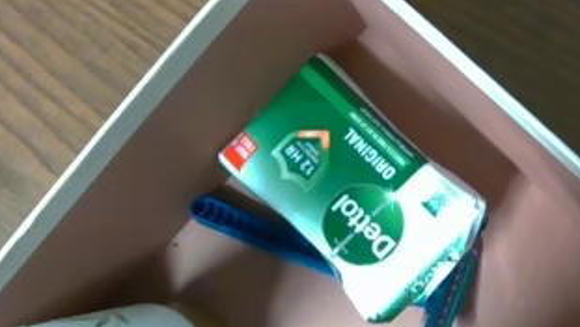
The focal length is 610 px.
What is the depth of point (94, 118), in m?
0.274
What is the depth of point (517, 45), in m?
0.231
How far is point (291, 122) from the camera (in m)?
0.215
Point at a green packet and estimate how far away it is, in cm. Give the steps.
Position in the image: (383, 210)
Opposite edges: (267, 108), (444, 277)
Apparent span = √((444 - 267)² + (277 - 108)²) = 245 px
Physical span ≈ 8.7 cm
Depth = focal length · physical span / apparent span = 610 · 8.7 / 245 = 21.7 cm
